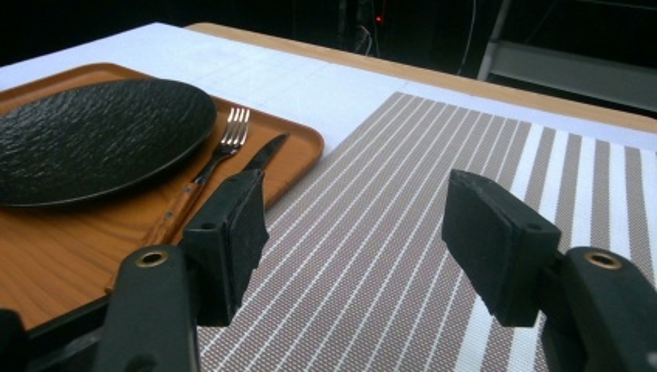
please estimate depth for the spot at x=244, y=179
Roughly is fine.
10 cm.
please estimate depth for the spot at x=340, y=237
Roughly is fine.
23 cm.
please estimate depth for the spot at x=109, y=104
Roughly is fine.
36 cm.
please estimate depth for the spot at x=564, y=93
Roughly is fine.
145 cm.
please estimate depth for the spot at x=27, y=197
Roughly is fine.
24 cm.
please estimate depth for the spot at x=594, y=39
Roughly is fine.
131 cm.
